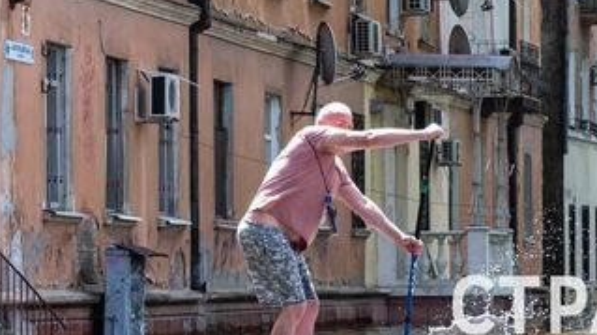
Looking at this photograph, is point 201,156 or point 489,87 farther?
point 489,87

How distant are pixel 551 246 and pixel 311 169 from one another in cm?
4349

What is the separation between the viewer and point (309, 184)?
1620cm

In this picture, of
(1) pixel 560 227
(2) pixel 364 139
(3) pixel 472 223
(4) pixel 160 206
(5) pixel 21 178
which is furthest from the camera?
(1) pixel 560 227

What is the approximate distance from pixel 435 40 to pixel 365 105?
472 cm

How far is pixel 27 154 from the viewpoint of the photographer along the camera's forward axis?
88.7 ft

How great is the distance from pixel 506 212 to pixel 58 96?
2418cm

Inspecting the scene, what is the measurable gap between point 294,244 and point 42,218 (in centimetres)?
1148

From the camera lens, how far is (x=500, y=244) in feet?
153

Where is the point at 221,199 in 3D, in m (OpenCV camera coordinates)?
(-0.96, 0.40, 34.64)

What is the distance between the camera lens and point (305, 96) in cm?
3824

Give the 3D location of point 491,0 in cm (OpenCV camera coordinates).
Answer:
(355, -307, 5108)

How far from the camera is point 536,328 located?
35.7 meters

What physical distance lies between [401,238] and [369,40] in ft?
81.4

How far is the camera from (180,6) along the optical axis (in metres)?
32.1

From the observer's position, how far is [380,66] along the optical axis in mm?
42139

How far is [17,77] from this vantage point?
88.0ft

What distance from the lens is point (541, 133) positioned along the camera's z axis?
57839 millimetres

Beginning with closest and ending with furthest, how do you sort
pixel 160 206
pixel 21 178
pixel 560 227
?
pixel 21 178 < pixel 160 206 < pixel 560 227

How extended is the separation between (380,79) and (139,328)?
15.4 meters

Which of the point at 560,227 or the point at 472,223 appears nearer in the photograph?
the point at 472,223

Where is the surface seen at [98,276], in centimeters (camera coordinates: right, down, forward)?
(-209, 114, 2902)

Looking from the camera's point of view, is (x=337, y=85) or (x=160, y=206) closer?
(x=160, y=206)
